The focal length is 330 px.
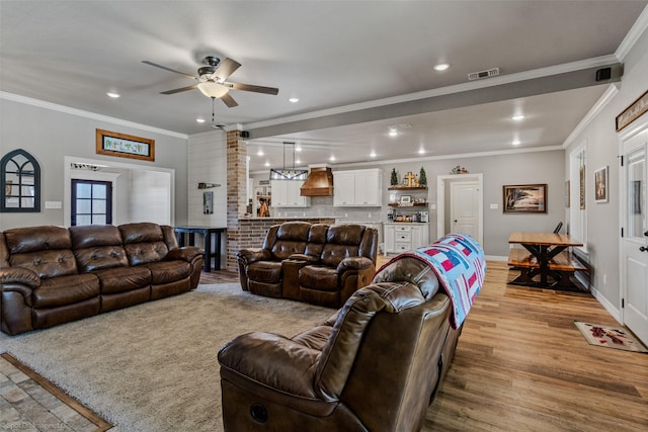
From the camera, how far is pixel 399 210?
877 cm

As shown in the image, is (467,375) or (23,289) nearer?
(467,375)

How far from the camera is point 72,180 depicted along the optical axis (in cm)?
738

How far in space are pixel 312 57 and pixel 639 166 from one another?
3.25 meters

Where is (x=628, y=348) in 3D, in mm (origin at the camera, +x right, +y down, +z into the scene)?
(2594, 1131, 2771)

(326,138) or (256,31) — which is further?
(326,138)

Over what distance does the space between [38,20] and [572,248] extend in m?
8.28

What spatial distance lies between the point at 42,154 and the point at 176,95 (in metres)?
2.29

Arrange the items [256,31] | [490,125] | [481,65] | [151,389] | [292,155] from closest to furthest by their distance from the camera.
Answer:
[151,389], [256,31], [481,65], [490,125], [292,155]

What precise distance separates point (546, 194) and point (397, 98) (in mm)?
4716

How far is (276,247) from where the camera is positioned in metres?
4.79

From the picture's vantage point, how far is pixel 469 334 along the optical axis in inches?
121

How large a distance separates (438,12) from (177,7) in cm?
210

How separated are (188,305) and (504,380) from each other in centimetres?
336

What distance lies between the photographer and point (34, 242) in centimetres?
360

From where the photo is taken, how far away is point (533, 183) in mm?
7203

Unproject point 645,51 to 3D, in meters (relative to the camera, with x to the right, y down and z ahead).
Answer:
(2.71, -1.39, 2.74)

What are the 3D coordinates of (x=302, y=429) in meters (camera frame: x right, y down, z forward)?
(-0.08, 0.81, 1.23)

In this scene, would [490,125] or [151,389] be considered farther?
[490,125]

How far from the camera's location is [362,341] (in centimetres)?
115

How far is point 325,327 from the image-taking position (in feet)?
6.48

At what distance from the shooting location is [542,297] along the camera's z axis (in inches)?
173

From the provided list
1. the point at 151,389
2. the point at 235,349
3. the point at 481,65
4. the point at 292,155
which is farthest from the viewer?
the point at 292,155
